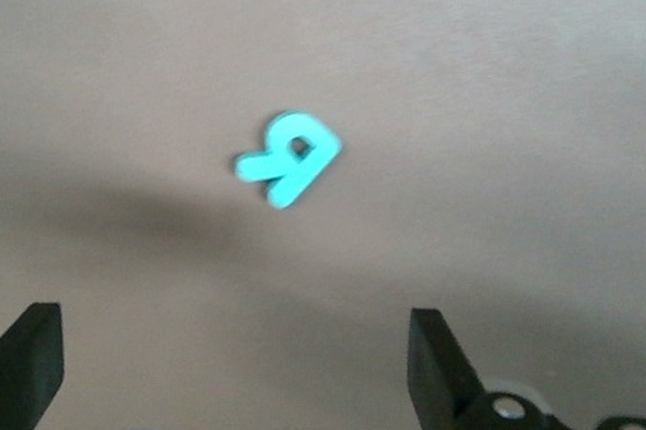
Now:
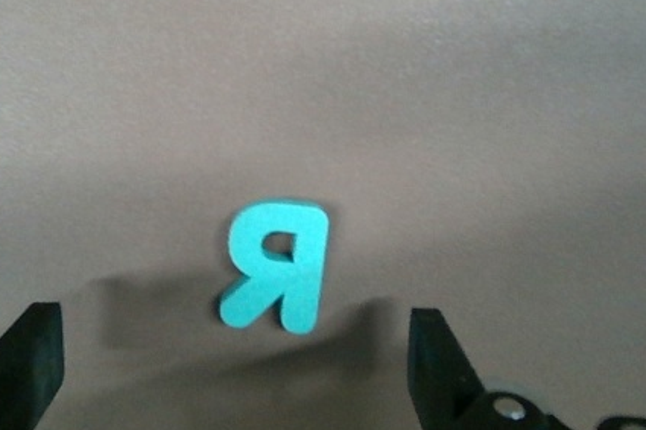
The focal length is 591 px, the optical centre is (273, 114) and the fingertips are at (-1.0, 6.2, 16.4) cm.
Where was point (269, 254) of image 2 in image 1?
[288, 148]
